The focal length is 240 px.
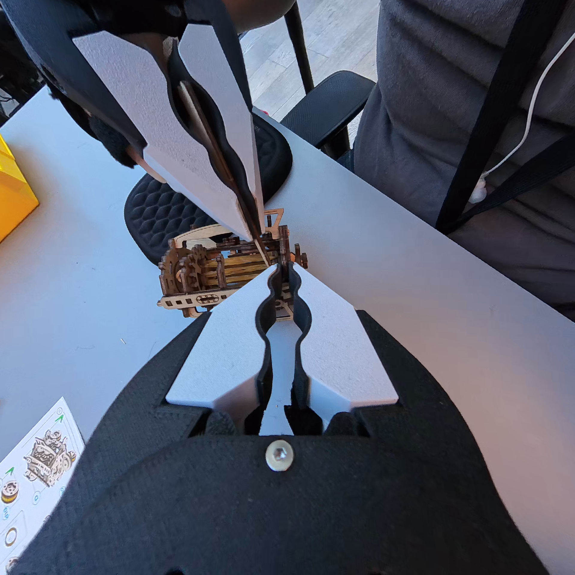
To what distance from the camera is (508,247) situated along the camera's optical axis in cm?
19.2

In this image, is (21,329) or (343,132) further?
(343,132)

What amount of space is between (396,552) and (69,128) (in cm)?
54.4

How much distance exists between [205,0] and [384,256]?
18.5 cm

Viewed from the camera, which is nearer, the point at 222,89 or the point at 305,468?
the point at 305,468

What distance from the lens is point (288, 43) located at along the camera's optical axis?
1.345m

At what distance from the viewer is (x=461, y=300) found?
0.581 ft

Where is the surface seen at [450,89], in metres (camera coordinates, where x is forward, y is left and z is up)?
(0.157, -0.107, 0.129)

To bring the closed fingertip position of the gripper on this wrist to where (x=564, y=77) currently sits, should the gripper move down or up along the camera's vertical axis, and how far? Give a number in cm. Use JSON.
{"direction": "up", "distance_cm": 8.6}

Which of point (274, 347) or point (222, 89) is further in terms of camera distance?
point (274, 347)

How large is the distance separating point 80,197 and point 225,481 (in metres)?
0.398

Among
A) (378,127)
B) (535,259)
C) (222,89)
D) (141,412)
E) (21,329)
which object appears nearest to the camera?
(141,412)

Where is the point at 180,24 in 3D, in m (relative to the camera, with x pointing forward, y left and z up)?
(0.115, 0.051, 0.125)

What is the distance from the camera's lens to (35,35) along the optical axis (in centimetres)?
8.7

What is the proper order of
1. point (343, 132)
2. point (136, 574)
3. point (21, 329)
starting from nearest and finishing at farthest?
point (136, 574) < point (21, 329) < point (343, 132)

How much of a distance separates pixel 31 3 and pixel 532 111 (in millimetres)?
230

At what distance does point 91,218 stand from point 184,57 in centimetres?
26.7

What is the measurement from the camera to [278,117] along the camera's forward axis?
48.91 inches

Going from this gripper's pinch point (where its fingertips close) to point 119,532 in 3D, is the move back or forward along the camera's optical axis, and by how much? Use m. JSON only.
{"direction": "back", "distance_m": 0.112}

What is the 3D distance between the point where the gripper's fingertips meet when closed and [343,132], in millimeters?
404

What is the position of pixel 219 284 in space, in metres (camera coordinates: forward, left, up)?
(0.149, 0.042, 0.002)

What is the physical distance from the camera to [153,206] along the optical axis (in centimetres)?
25.2

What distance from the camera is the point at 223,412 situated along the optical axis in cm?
6.5

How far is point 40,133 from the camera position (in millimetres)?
373

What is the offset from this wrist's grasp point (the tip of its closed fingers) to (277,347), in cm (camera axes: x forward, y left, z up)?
(4.9, 0.8, -6.4)

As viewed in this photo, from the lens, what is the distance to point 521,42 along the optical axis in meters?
0.113

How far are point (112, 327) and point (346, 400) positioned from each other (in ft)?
0.874
